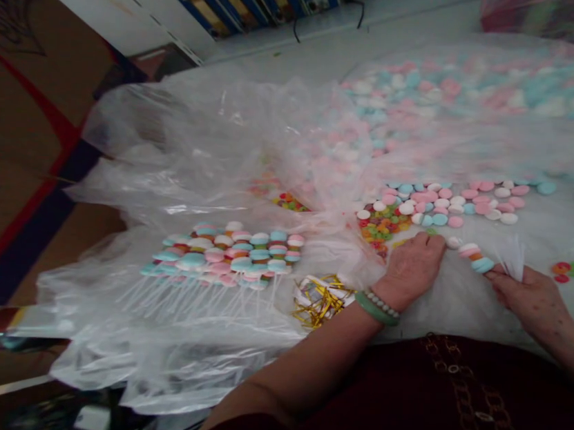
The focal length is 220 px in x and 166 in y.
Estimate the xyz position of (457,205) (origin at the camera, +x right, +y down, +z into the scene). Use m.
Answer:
(0.272, -0.025, 0.300)

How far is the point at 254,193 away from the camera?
540 mm

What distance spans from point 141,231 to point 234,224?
16.7 centimetres

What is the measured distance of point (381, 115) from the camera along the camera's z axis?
32.9cm

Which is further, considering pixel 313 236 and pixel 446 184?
pixel 313 236

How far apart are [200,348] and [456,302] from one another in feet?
1.27

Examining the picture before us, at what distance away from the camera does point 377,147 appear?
0.34 meters

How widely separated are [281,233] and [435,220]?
0.27m

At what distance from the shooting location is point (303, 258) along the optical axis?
420mm

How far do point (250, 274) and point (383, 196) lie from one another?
28.3 centimetres

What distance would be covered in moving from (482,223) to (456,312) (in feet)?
0.63

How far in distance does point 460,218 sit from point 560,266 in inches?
6.49

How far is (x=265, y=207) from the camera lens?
0.45m

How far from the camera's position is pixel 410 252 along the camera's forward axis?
267 millimetres

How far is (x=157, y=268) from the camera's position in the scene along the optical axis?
476 mm

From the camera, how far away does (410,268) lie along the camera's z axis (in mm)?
261

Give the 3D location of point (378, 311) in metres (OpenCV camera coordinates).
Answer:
(0.104, 0.160, 0.250)

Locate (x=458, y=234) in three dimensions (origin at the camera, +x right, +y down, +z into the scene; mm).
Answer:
(267, 41, 290)

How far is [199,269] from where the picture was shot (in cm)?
43.1
